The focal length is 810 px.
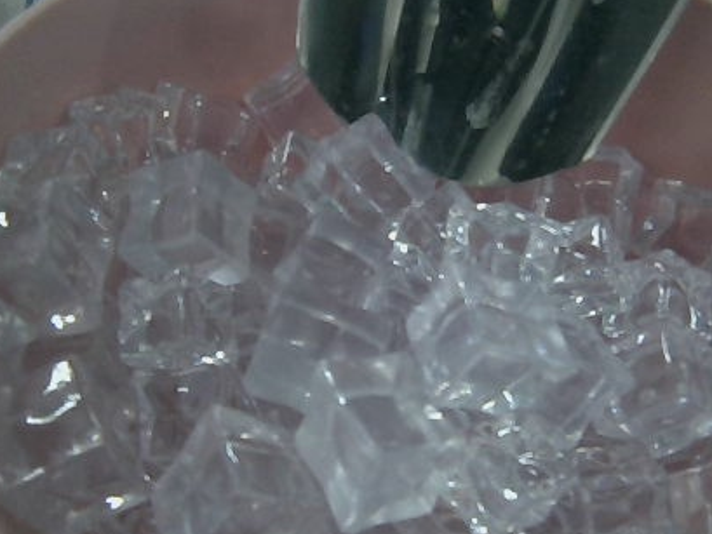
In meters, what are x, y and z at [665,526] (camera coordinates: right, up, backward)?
(0.061, -0.051, -0.154)

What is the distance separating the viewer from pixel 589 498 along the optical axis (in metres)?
0.156

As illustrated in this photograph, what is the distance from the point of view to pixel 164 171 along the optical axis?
0.184 m

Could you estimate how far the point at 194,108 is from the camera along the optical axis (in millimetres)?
202

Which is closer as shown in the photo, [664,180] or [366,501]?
[366,501]

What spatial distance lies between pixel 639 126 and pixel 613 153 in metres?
0.016

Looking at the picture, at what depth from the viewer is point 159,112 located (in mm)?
196

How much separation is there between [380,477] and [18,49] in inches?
4.42

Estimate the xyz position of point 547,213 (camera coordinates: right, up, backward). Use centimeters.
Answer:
(4.8, 1.3, -20.3)

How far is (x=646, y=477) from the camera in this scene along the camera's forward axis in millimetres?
159

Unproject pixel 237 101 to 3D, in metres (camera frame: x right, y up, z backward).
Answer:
(-0.030, 0.042, -0.212)

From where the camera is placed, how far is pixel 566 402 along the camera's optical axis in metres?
0.164

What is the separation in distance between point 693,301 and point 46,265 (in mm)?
138

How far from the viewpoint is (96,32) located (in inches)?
7.26

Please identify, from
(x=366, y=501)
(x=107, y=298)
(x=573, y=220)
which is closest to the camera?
(x=366, y=501)

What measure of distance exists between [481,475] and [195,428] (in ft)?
0.182

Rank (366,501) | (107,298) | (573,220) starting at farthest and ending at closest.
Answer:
(573,220) → (107,298) → (366,501)

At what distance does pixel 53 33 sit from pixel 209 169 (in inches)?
1.67

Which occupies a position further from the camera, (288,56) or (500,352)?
(288,56)

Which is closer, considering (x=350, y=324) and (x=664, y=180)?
(x=350, y=324)

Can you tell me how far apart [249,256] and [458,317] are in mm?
49

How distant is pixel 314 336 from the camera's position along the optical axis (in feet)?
0.558

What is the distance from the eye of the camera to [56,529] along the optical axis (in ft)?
0.455
